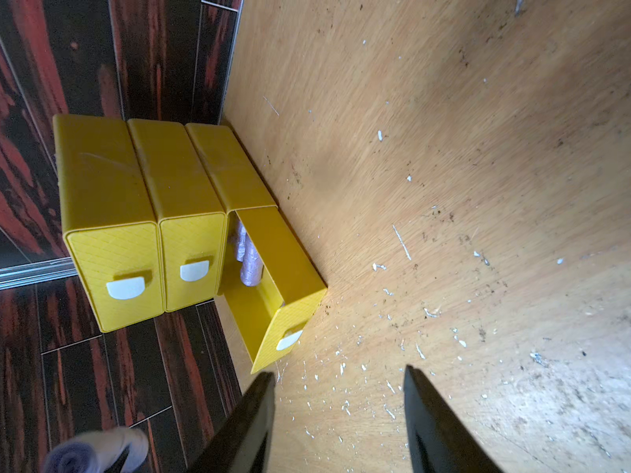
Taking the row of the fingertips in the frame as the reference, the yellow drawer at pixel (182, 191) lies above it.
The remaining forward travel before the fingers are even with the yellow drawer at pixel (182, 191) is 9.8 in.
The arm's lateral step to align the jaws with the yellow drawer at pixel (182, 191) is 7.4 in left.
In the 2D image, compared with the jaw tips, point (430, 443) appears lower.
